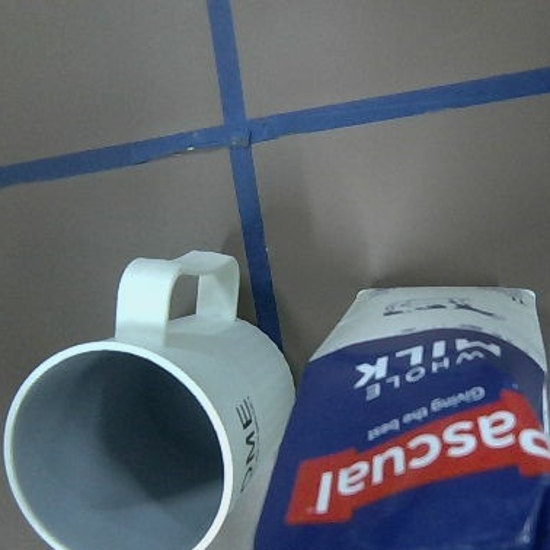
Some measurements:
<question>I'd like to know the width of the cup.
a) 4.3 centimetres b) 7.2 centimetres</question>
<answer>b</answer>
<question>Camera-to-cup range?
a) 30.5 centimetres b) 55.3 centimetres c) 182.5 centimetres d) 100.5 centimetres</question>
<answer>a</answer>
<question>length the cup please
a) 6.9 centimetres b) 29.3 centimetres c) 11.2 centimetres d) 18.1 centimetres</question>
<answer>c</answer>
